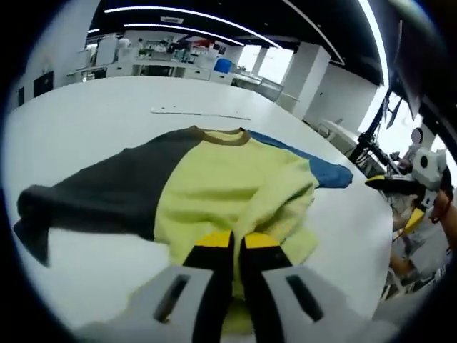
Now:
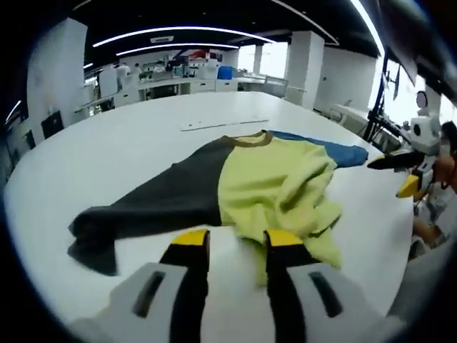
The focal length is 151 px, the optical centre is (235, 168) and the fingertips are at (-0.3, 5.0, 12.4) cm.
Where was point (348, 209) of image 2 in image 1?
[325, 237]
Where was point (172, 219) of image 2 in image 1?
[104, 218]
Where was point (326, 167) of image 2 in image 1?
[310, 187]
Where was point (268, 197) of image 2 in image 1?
[223, 216]
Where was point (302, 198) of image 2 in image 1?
[274, 226]
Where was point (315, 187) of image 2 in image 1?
[293, 213]
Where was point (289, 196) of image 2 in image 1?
[259, 219]
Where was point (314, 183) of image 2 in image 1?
[293, 207]
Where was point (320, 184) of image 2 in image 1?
[299, 208]
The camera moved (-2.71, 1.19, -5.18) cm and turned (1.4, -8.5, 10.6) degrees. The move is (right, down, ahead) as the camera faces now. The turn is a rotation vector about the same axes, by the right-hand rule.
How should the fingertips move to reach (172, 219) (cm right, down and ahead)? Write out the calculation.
In image 1: (104, 218)
Lens distortion: too large to triangulate
Depth ≈ 16.6 cm
Right of the camera ≈ -7.7 cm
Down from the camera ≈ 6.2 cm
From the fingertips = (right, down, depth) - fingertips = (-7.7, 6.2, 16.6) - (-0.3, 5.0, 12.4) = (-7.4, 1.2, 4.2) cm
Is that point where the fingertips would close? no
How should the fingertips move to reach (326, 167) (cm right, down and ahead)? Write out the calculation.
In image 1: (310, 187)
Lens distortion: too large to triangulate
Depth ≈ 22.9 cm
Right of the camera ≈ 16.0 cm
Down from the camera ≈ -0.1 cm
From the fingertips = (right, down, depth) - fingertips = (16.0, -0.1, 22.9) - (-0.3, 5.0, 12.4) = (16.3, -5.1, 10.5) cm
Is that point where the fingertips would close? no
